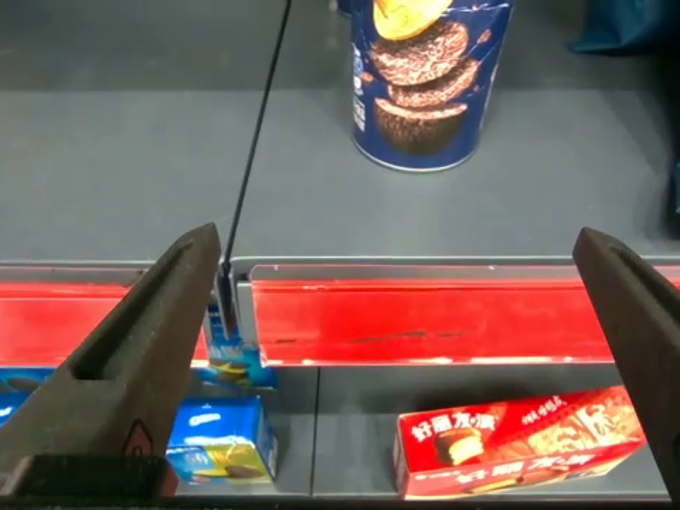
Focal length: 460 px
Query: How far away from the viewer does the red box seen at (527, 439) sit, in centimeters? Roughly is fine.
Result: Approx. 43 cm.
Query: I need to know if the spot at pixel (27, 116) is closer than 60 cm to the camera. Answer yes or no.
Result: Yes.
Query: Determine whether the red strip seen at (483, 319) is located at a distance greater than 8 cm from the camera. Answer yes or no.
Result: Yes.
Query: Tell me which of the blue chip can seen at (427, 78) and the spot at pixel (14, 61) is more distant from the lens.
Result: The spot at pixel (14, 61).
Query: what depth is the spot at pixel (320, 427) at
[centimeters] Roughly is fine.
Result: Approx. 56 cm.
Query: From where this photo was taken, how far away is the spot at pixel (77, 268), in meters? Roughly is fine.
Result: Approx. 0.20 m.
